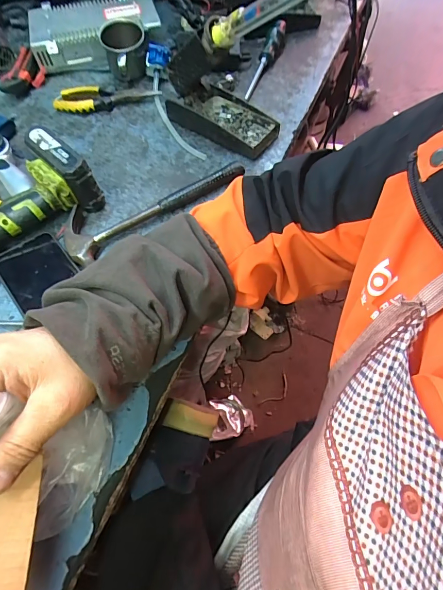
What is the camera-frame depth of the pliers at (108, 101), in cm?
59.5
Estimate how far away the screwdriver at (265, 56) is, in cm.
63.9
